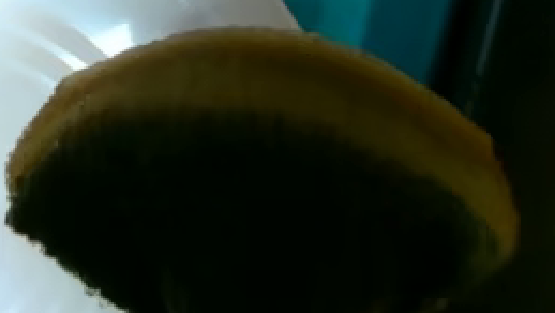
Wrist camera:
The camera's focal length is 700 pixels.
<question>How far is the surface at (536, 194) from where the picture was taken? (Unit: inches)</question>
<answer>6.7 in</answer>
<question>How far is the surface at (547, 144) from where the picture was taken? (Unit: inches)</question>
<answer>6.6 in</answer>
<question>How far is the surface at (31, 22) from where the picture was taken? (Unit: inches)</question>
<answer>5.9 in</answer>
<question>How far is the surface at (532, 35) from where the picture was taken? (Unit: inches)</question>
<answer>6.3 in</answer>
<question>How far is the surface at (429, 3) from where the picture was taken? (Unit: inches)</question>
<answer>5.8 in</answer>
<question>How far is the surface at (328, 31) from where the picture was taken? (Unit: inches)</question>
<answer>6.2 in</answer>
